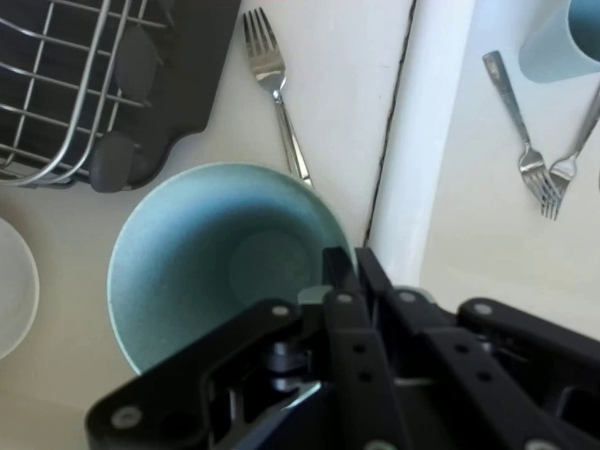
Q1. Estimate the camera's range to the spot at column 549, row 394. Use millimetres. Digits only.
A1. 110

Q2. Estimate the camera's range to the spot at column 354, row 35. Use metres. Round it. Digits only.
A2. 0.38

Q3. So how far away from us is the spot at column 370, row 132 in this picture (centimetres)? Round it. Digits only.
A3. 38

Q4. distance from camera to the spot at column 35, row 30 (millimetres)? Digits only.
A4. 343

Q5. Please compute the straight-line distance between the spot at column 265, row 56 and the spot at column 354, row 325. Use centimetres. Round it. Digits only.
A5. 31

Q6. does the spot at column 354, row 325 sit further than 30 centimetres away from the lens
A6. No.

